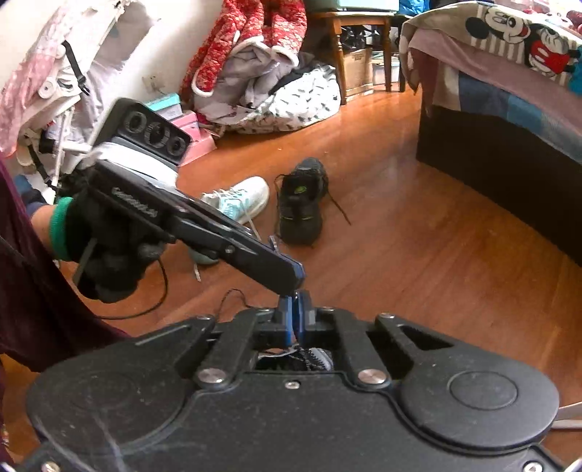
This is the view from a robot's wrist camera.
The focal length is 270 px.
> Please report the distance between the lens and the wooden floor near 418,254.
0.522 m.
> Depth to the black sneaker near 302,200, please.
0.524 m.
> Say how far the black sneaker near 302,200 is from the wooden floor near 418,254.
0.266 m.
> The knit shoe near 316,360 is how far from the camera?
0.350 m.
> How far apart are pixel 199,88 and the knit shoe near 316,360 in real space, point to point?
0.942 m.
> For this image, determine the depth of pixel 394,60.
1.143 m.
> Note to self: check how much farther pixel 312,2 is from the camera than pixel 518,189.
0.312 m.
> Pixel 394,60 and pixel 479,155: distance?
0.933 m.
